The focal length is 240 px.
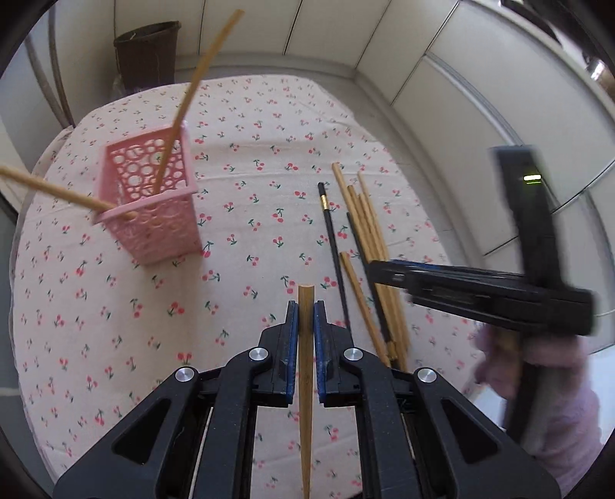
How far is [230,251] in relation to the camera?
0.739 feet

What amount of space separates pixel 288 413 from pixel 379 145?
0.420m

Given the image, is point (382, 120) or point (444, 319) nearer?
point (444, 319)

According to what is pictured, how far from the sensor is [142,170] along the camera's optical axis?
0.166 metres

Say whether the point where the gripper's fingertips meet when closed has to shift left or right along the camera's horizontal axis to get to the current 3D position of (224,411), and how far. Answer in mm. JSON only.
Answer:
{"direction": "left", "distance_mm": 21}

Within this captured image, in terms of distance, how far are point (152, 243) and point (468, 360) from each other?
1.294 feet

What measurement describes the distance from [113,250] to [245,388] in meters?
0.227

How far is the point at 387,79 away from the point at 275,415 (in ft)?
3.949

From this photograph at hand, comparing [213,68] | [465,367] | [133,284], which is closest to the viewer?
[133,284]

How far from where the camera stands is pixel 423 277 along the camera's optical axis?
11.6 centimetres

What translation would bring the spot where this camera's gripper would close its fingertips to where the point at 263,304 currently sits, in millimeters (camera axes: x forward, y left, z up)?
(83, 41, -15)

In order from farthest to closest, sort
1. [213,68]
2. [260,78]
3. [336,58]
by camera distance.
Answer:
[336,58] > [213,68] > [260,78]

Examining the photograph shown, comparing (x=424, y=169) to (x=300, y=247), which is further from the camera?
(x=424, y=169)

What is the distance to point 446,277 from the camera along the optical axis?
0.107m

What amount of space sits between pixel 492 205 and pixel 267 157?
67.9cm

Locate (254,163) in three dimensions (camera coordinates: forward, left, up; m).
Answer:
(0.279, 0.067, 0.109)

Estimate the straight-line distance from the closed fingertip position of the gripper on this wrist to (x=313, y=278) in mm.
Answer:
108

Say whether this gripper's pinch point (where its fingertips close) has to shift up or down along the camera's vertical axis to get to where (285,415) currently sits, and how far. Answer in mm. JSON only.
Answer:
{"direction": "down", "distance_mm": 113}

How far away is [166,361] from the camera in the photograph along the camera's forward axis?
0.165 meters

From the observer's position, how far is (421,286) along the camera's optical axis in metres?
0.117

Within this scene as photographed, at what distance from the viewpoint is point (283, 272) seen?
232 mm

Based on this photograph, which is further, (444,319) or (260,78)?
(260,78)

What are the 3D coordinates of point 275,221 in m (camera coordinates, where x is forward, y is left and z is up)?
(0.253, 0.035, 0.032)

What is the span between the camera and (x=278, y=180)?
278mm

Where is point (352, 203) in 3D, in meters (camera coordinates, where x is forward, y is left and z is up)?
(0.289, -0.056, 0.059)

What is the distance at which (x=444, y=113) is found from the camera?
24.93 inches

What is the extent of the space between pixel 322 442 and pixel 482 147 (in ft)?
2.698
